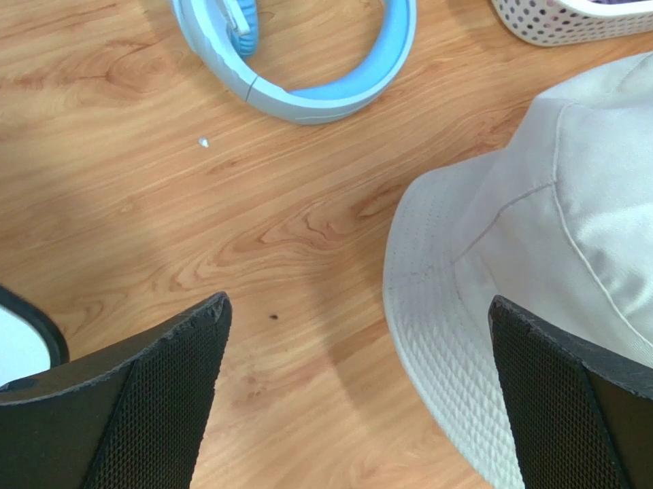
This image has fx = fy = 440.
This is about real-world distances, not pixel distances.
Please determine how far apart the spot at pixel 4,100 and the spot at pixel 98,225 are. Answer: 123 millimeters.
Between the spot at pixel 314,290 and the spot at pixel 479,388, what's the distance? Answer: 166 millimeters.
Let me know the depth of the spot at pixel 464,322. Answer: 228 millimeters.
Work out how far the spot at pixel 4,100 is from the camera's viewpoint. Answer: 361 millimeters.
depth check: the spot at pixel 314,290 beyond the spot at pixel 555,157? Reply YES or NO. Answer: YES.
